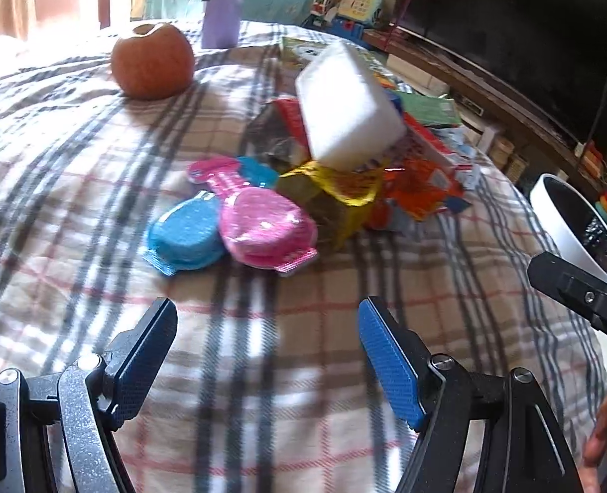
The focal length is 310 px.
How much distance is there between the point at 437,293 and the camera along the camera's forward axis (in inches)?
7.17

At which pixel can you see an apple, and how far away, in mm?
[152,60], 226 mm

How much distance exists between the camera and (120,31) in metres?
0.41

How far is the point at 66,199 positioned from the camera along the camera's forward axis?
0.15 meters

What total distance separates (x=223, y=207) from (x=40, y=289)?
0.11 meters

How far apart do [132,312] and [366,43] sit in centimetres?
158.1

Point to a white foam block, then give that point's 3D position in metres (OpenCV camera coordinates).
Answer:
[343,107], at (0.023, -0.072, 0.148)

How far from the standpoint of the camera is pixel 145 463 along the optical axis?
90mm

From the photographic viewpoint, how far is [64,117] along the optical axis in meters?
0.20

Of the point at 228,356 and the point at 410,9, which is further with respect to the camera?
the point at 410,9

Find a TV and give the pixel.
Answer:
(523,24)

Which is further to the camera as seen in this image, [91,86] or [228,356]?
[91,86]

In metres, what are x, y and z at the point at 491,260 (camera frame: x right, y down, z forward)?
(0.154, 0.015, 0.217)

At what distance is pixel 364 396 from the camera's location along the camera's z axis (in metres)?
0.13

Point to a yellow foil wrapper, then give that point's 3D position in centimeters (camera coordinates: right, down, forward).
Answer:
(329, 197), at (1.4, -2.5, 16.0)

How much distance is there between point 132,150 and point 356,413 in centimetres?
22.2

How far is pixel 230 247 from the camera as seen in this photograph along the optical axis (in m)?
0.14

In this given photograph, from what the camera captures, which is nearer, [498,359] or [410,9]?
[498,359]

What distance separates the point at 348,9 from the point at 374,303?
1710 millimetres

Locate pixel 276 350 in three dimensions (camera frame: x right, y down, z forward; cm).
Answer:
(-1.2, 4.9, 13.7)

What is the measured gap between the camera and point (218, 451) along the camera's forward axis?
103 mm
